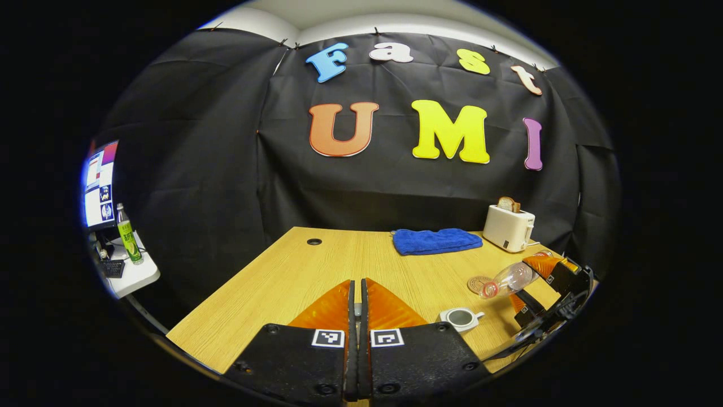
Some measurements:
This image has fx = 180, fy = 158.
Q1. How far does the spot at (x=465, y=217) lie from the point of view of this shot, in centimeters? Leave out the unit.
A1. 68.7

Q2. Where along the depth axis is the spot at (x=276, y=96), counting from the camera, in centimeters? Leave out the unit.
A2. 66.5

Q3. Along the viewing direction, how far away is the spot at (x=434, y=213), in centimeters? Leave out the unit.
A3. 69.7

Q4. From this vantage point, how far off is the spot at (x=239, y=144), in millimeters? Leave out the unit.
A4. 608

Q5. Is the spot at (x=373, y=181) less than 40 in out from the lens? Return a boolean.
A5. true

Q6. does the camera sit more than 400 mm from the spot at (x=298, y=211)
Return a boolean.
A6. true

